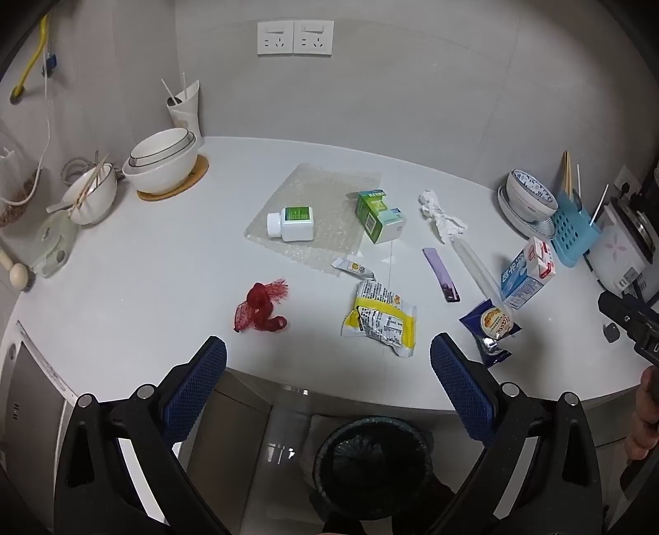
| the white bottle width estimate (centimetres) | 7 |
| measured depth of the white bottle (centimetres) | 35 |
